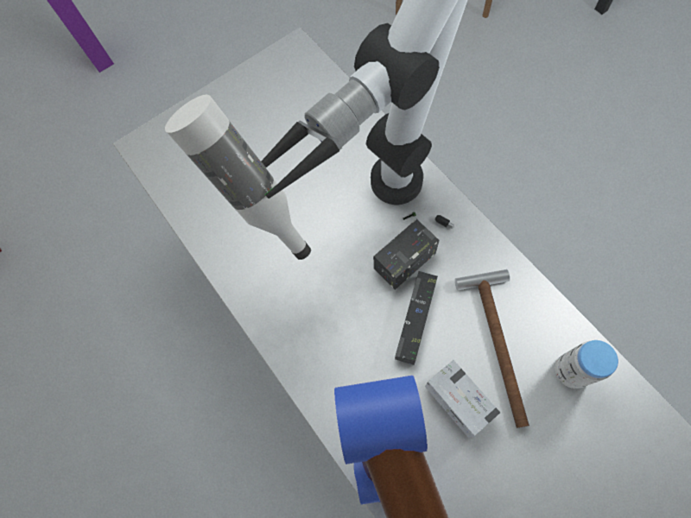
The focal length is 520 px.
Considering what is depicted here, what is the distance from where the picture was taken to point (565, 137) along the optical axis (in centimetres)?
204.8

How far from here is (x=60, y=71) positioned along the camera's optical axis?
7.644ft

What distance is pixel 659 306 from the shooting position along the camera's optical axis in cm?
178.8

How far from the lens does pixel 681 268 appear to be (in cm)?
183.1

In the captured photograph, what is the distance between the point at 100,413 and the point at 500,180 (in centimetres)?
166.0

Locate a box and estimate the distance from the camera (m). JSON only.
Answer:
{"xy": [405, 254], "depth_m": 1.066}

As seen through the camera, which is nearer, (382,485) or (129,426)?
(382,485)

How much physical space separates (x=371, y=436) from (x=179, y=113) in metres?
0.492

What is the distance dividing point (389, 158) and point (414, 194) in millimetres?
155

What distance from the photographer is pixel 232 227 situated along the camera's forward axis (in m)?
1.198

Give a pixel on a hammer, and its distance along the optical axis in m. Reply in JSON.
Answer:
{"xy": [497, 336], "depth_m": 1.045}

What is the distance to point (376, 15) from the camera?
91.76 inches

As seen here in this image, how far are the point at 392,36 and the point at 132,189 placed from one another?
1594 mm

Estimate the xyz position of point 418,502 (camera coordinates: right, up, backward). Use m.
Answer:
(0.083, -0.277, -0.593)

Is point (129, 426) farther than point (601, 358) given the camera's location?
Yes

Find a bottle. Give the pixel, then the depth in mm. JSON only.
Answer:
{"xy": [234, 169], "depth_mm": 726}

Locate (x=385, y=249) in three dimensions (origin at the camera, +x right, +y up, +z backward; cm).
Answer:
(8.2, 2.0, -107.3)

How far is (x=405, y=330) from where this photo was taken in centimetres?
104.9

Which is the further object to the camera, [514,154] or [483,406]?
[514,154]

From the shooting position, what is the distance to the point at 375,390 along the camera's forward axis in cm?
61.4
